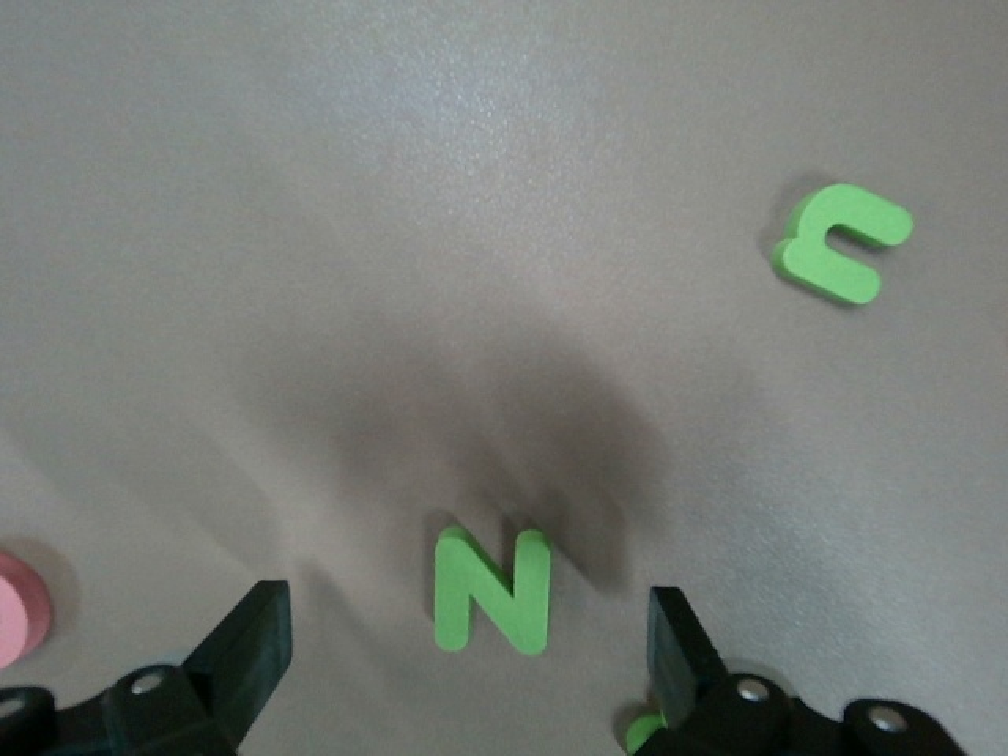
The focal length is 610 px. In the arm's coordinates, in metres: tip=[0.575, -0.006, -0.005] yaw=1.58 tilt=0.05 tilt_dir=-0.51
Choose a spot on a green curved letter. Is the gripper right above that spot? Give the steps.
Green curved letter: pixel (815, 224)
Spot straight below the gripper: (470, 615)
Error right in the image ≈ 0.084 m
Error up in the image ≈ 0.100 m
Image right, in the arm's axes = (cos(yaw), sin(yaw)) = (cos(1.58), sin(1.58)) = (-0.009, 1.000)
Image up, in the arm's axes = (-sin(yaw), cos(yaw)) = (-1.000, -0.009)
Move = error right * image right + error up * image up = 0.084 * (-0.009, 1.000) + 0.100 * (-1.000, -0.009) = (-0.101, 0.083) m
New position = tip + move = (0.575, -0.006) + (-0.101, 0.083) = (0.474, 0.077) m
Length of the move = sqrt((-0.101)^2 + 0.083^2) = 0.131 m
Lined up (within 0.02 m)? 0.131 >= 0.02, so no
